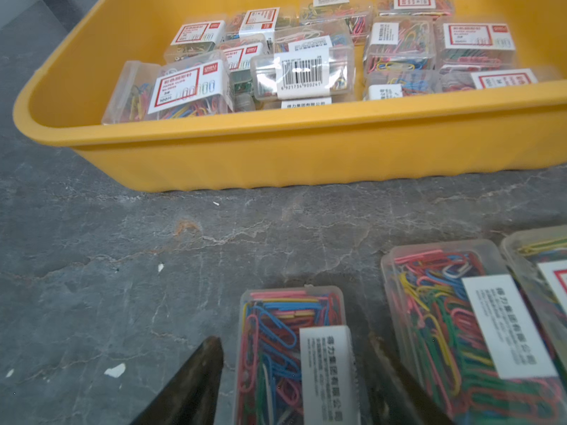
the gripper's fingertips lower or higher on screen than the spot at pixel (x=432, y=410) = higher
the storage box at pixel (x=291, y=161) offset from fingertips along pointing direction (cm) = 6.7
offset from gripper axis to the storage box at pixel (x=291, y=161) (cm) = left by 0.2 / up by 5.2
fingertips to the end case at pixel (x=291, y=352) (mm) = 7
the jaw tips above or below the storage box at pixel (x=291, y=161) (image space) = below
